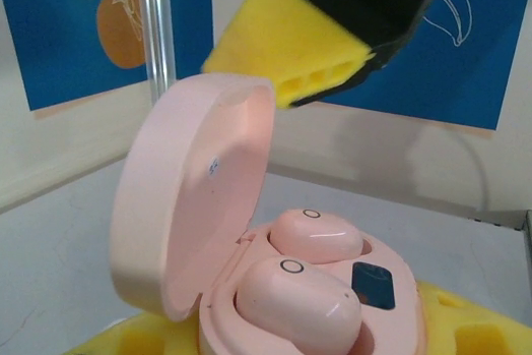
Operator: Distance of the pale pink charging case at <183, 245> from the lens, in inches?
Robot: ~3in
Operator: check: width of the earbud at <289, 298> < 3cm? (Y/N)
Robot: Y
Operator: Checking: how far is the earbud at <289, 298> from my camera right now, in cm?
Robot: ~6cm
